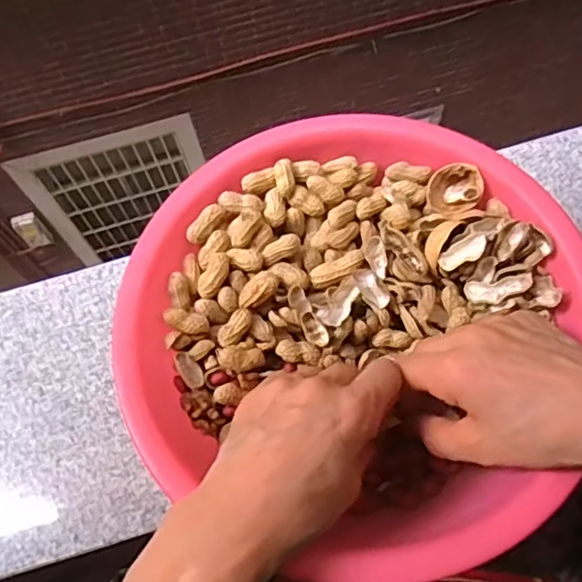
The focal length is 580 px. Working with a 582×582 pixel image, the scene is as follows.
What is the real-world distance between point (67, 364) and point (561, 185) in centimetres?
38.8

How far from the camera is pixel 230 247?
0.363 metres

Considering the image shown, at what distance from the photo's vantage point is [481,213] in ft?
1.138

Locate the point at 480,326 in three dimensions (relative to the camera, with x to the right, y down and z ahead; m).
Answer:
(0.096, 0.018, 0.295)

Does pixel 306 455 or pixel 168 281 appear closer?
pixel 306 455

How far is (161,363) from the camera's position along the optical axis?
0.339 m

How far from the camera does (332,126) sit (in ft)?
1.235

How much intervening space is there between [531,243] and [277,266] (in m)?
0.151

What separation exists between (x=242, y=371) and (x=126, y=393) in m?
0.068

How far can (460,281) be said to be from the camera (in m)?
0.350

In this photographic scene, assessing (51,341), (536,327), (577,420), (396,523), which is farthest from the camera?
(51,341)

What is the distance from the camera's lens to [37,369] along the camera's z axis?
1.358ft

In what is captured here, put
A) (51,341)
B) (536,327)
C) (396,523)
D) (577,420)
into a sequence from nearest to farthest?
(577,420) < (536,327) < (396,523) < (51,341)

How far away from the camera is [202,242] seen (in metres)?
0.366

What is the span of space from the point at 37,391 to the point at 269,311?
177 mm

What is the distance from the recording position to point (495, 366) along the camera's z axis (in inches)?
10.77

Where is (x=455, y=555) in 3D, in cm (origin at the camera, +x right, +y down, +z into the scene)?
(7.9, 12.7, 27.8)

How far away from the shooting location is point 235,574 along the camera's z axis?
238 mm

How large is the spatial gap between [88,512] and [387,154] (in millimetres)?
298

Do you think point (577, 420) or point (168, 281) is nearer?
point (577, 420)

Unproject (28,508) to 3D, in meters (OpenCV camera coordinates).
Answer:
(-0.167, 0.138, 0.374)

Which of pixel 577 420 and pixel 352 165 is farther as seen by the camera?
pixel 352 165

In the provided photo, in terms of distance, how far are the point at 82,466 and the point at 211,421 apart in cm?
10.7
